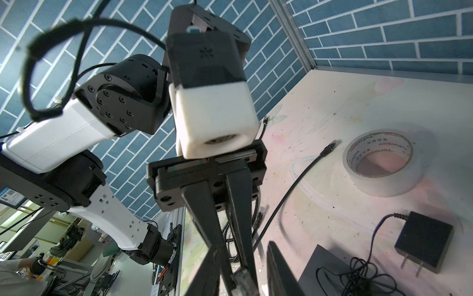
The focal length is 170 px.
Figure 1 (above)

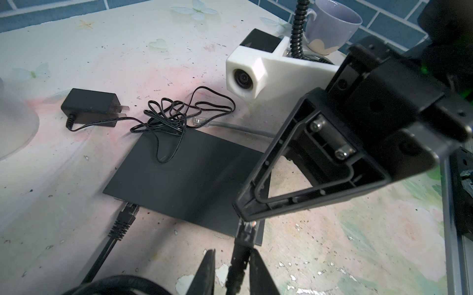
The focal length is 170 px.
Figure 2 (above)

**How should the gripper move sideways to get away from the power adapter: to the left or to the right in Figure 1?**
left

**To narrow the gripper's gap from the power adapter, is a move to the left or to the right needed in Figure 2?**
left

